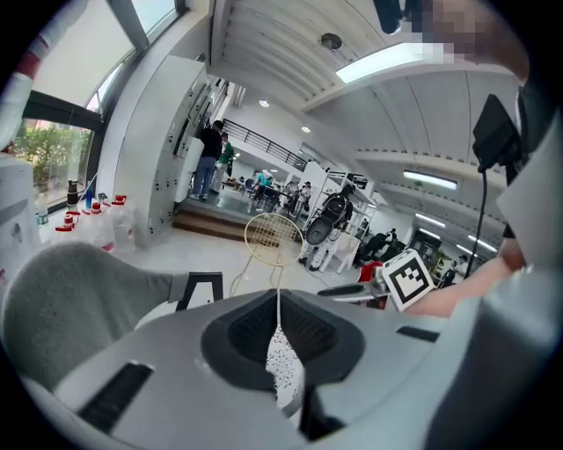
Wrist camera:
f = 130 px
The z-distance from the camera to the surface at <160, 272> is 0.268 m.
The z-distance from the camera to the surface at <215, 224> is 2.023 m.
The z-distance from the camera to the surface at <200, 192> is 2.260 m.
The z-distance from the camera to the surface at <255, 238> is 2.264 m.
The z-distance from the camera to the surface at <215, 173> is 3.409 m.
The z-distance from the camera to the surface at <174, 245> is 1.263 m.
